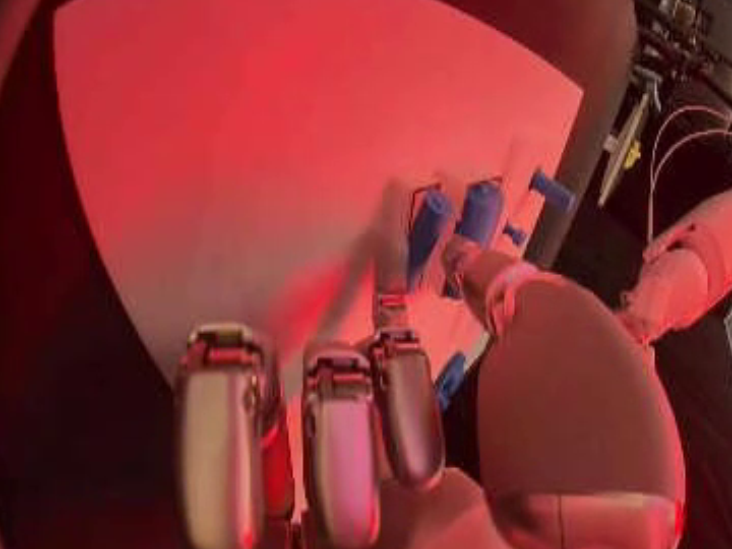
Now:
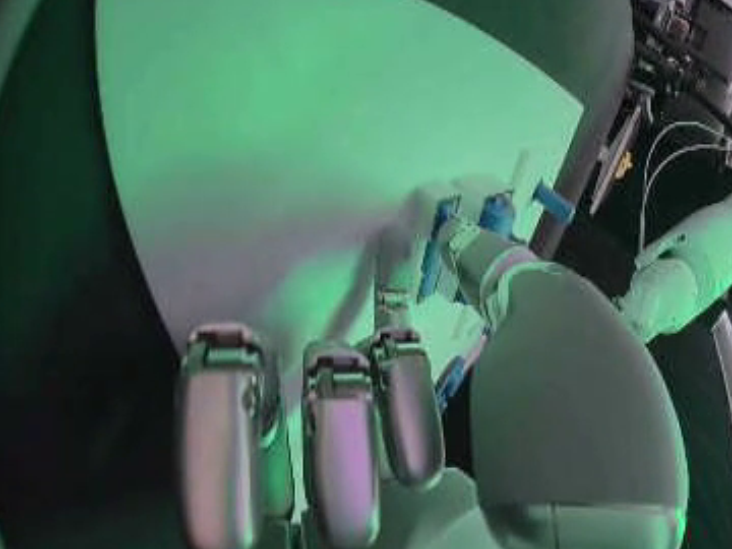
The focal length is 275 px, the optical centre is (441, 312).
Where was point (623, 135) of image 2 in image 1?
[631, 124]
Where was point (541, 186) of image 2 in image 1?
[539, 174]
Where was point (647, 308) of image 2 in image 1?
[656, 302]
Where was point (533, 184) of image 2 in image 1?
[529, 172]
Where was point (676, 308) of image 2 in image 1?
[686, 301]
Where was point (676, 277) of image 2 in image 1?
[685, 269]
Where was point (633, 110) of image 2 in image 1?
[640, 98]
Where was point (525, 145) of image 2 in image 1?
[523, 135]
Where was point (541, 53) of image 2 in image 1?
[535, 39]
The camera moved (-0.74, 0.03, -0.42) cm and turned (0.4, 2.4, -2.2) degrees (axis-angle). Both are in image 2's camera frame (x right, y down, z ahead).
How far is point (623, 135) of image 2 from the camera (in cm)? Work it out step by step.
Same point in image 1: (631, 124)
Lens distortion: too large to triangulate
Depth ≈ 118.3 cm
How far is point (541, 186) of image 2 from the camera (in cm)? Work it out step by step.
Same point in image 1: (539, 174)
Lens distortion: too large to triangulate
Depth ≈ 25.0 cm
